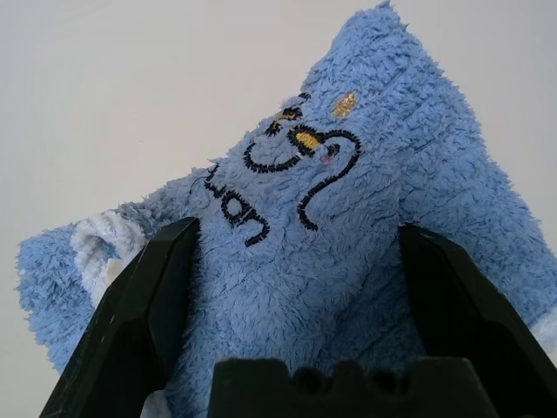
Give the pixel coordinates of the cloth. (296, 262)
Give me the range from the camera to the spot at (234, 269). 105 mm, roughly.
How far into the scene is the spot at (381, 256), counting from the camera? 109 mm from the camera.
